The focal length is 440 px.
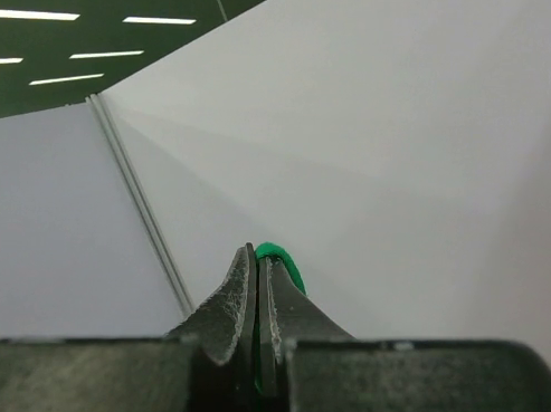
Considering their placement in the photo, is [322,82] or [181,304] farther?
[181,304]

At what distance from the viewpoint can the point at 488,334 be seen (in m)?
0.912

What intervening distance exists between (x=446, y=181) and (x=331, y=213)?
0.251 metres

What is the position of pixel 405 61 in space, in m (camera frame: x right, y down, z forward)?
(0.235, -0.262, 0.791)

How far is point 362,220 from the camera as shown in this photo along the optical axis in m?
0.943

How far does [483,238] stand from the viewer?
2.782ft

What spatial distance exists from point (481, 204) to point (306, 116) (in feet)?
1.247

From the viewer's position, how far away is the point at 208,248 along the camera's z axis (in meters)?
1.164

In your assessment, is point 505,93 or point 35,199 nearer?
point 505,93

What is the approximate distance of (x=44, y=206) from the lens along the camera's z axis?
0.980 meters

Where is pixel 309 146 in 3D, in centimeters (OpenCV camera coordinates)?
(7.1, -12.7, 93.5)

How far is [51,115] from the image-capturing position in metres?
1.038

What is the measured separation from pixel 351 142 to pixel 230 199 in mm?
341

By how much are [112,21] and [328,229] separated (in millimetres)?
2367

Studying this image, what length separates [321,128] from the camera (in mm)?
909

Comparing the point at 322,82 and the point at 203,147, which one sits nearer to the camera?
the point at 322,82

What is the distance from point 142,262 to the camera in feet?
3.849
